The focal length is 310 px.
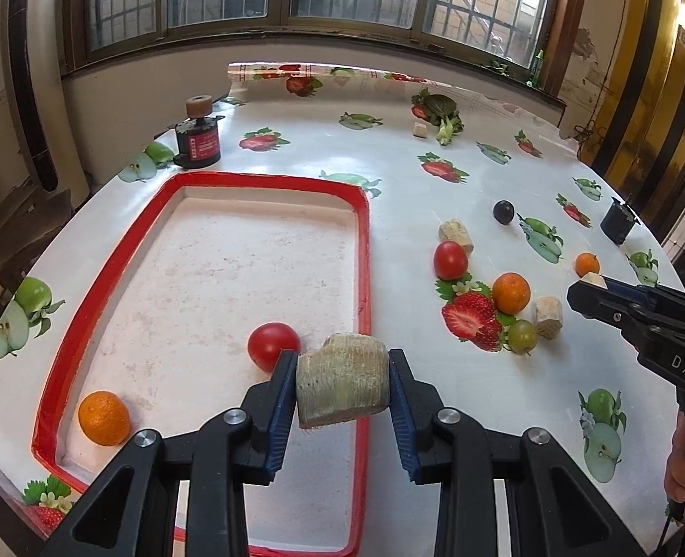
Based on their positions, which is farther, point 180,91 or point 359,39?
point 180,91

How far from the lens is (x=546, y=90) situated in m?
0.989

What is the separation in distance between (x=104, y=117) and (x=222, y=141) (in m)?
1.625

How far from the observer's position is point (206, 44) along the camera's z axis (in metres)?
1.001

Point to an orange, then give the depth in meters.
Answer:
(103, 418), 0.120 meters

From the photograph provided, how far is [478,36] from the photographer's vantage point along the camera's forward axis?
1.052 metres

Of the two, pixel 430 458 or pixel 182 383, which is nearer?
pixel 430 458

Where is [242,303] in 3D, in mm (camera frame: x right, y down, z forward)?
(-75, 18, 221)

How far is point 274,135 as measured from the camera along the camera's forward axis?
1.403 ft

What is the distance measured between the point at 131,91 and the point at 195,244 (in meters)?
1.644

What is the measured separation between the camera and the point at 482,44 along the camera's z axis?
1075 mm

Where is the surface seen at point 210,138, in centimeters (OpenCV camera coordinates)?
(-16.6, -17.7, 33.4)

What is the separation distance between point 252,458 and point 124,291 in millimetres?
220

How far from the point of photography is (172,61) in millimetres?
1043

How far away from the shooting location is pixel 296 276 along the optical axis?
245mm

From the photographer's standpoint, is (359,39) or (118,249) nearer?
(118,249)

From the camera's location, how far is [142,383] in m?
0.165

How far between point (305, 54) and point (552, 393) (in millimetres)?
1409

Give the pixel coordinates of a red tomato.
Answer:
[273,345]

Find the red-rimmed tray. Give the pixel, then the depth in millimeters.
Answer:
(364, 251), 240 millimeters
